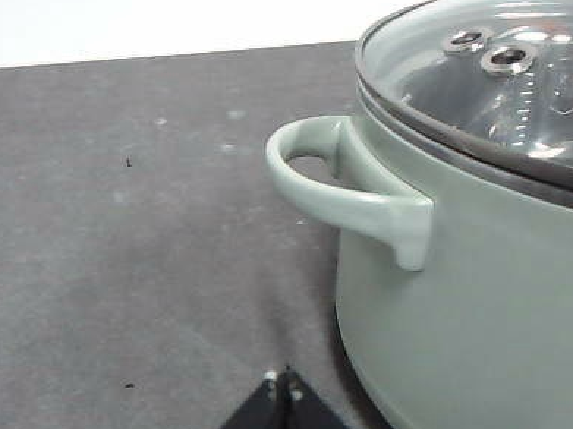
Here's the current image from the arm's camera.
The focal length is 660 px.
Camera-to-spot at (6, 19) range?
Close to 0.715 m.
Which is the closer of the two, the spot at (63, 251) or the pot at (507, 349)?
That would be the pot at (507, 349).
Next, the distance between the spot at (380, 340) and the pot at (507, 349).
The distance is about 0.056 m.
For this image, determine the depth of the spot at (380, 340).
Estimated at 0.239 m.
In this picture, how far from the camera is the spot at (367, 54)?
It's about 0.250 m away.
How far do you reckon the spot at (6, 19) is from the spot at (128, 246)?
Just about 0.427 m.
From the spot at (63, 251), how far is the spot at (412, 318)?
Close to 0.259 m.
